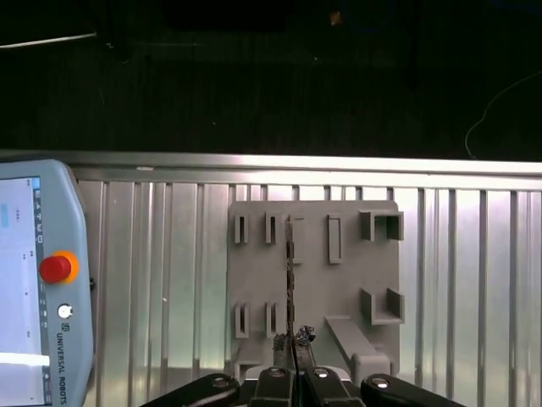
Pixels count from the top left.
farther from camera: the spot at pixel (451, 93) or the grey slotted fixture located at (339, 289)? The spot at pixel (451, 93)
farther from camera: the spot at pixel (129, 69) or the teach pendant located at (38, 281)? The spot at pixel (129, 69)
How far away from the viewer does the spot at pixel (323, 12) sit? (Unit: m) 1.249 m
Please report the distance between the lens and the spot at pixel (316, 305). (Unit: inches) 16.2 in
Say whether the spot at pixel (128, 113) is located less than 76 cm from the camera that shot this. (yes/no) No
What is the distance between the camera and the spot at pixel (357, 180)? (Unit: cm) 42.1 cm
